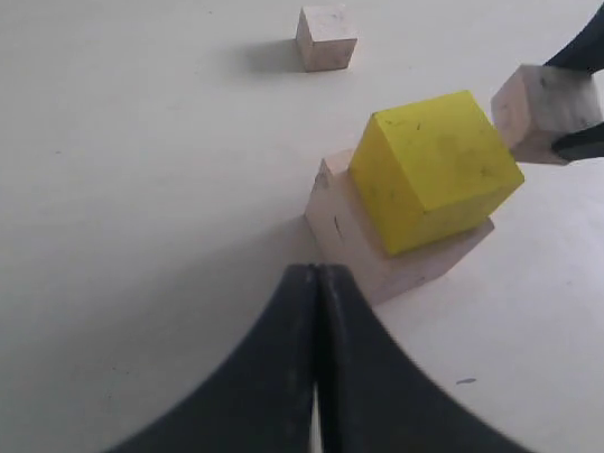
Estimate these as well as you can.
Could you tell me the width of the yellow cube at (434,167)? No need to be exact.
Just about 3 inches.

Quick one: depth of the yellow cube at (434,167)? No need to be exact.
I'd estimate 11 inches.

